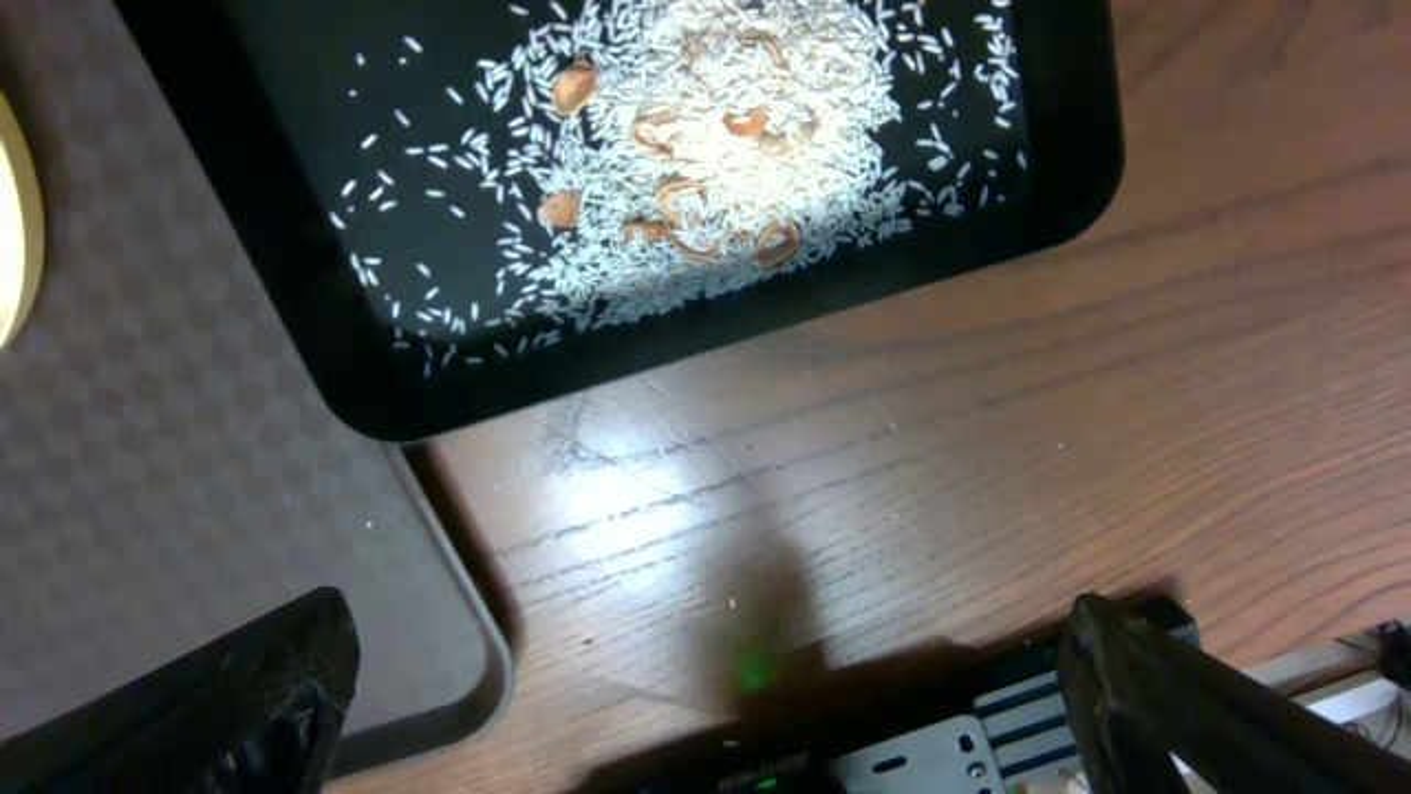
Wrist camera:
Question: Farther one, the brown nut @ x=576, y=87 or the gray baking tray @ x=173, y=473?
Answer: The gray baking tray.

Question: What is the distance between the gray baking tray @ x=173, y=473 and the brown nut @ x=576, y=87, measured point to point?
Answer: 225 millimeters.

